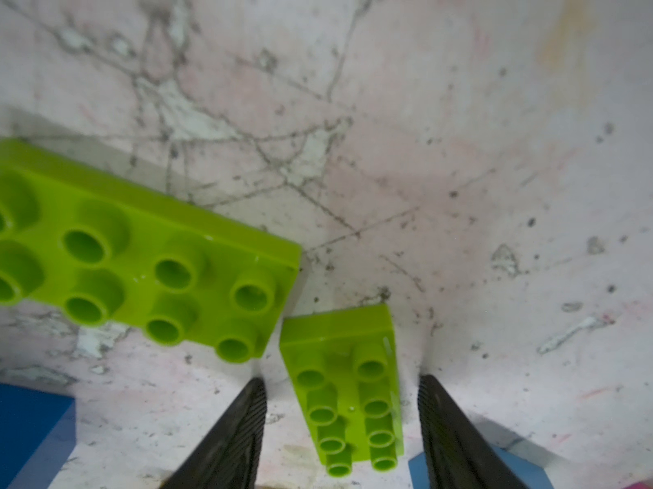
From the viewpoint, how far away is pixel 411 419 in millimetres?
109

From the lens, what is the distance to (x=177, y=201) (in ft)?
0.210

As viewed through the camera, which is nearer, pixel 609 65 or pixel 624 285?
pixel 609 65

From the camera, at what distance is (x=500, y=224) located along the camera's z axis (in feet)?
0.222

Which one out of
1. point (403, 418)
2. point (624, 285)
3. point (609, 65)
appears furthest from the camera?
point (403, 418)

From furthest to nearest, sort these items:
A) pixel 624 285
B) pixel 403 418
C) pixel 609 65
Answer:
pixel 403 418
pixel 624 285
pixel 609 65

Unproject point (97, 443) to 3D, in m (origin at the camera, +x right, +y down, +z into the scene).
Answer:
(-0.089, 0.073, 0.115)

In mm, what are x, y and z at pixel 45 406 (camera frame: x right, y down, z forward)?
(-91, 49, 96)

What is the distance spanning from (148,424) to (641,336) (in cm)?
17.8

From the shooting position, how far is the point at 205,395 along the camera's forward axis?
10.1 cm

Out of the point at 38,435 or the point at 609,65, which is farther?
the point at 38,435

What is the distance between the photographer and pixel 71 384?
0.321ft

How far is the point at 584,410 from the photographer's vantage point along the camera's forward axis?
4.22 inches

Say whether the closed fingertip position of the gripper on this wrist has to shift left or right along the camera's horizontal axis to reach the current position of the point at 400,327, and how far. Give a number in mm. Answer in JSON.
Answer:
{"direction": "right", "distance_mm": 17}

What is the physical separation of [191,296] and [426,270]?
60 mm

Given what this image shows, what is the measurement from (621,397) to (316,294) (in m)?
0.130

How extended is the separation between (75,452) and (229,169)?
0.134m

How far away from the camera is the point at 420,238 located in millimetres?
70

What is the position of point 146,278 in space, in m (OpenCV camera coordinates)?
(-0.040, 0.007, 0.064)

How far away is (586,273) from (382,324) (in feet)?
0.201

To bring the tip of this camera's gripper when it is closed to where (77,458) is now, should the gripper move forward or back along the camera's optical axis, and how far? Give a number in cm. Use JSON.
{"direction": "forward", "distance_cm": 2.4}

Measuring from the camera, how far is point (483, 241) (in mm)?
70

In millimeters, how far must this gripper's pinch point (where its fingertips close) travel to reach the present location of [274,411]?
29

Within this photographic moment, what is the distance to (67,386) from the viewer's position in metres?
0.098

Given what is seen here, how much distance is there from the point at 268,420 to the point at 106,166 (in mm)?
95

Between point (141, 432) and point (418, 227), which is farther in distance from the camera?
point (141, 432)

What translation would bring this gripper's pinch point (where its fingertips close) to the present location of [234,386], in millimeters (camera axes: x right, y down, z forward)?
(-37, -2, 2)
